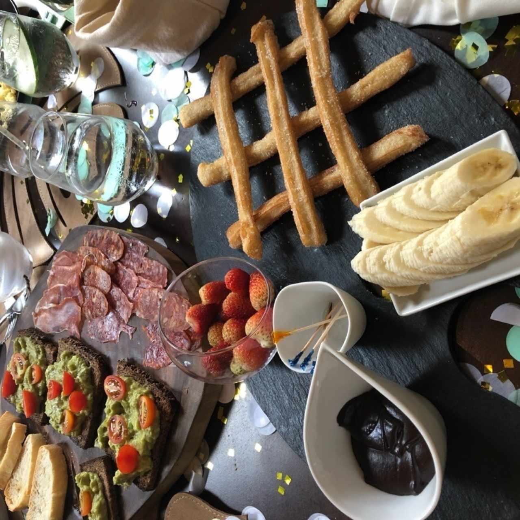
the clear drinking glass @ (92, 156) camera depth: 647 millimeters
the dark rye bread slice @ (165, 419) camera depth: 607 millimeters
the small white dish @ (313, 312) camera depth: 530 millimeters
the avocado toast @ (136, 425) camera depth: 619 millimeters
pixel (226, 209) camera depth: 601 millimeters
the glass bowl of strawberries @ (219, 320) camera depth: 567 millimeters
